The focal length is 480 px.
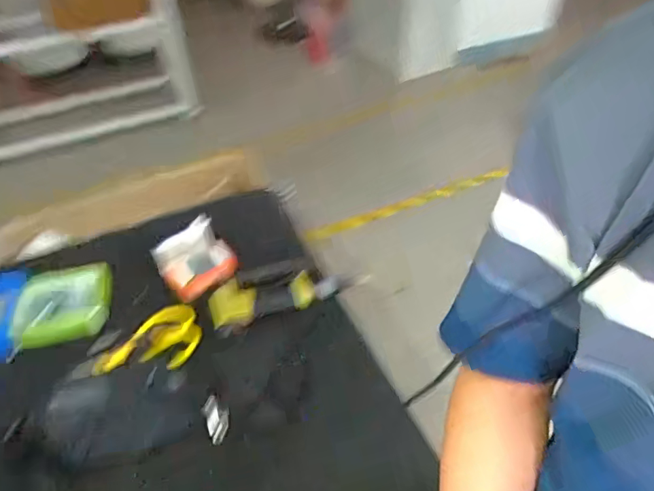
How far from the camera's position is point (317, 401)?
29.74 inches

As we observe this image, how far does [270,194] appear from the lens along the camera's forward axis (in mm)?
1193

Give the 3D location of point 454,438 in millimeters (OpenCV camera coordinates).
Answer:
(117, 178, 440)

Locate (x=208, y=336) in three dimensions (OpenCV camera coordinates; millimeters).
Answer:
(-197, 152, 795)

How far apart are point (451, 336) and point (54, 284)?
760 millimetres

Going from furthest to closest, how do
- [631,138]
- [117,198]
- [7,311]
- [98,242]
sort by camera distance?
[117,198] → [98,242] → [7,311] → [631,138]

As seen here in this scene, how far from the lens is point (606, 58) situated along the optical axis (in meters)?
0.242

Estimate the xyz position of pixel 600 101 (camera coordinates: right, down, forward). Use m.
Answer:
(0.140, -0.073, 0.245)

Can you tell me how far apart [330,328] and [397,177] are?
114.2cm

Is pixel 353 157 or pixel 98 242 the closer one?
pixel 98 242

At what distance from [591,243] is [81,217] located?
1560 millimetres

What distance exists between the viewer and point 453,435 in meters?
0.441

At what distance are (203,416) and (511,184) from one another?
0.584 meters

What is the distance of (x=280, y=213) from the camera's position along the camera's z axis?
4.359 feet

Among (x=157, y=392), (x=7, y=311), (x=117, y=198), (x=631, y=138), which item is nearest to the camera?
(x=631, y=138)

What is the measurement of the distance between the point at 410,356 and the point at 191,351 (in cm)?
36.7

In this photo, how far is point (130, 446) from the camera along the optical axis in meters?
0.665

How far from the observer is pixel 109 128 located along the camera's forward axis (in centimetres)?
257.2

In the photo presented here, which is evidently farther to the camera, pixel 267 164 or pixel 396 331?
pixel 267 164

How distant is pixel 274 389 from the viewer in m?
0.754

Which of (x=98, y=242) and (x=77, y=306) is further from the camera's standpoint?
(x=98, y=242)

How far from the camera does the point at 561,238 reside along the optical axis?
283 millimetres

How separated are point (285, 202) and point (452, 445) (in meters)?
0.904
